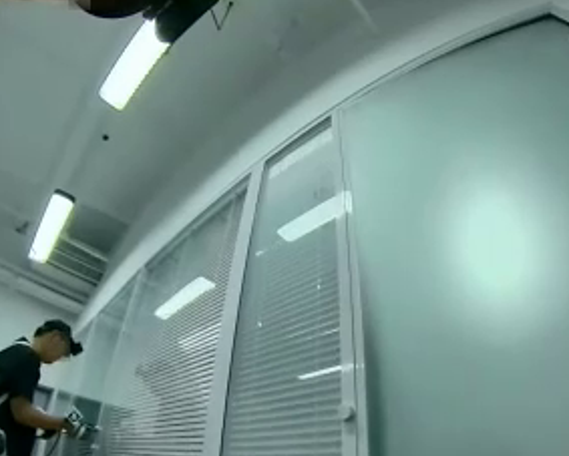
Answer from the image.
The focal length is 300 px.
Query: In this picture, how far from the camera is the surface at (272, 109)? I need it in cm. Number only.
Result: 192.6
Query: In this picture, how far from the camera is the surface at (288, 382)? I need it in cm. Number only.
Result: 62.3
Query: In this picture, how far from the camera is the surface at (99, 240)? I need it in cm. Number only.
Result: 394.8
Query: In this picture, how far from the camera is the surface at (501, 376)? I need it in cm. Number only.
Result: 34.9
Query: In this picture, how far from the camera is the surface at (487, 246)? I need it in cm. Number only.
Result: 50.3
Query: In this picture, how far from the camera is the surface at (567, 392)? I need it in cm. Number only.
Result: 27.1
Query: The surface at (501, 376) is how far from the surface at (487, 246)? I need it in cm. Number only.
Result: 24.7
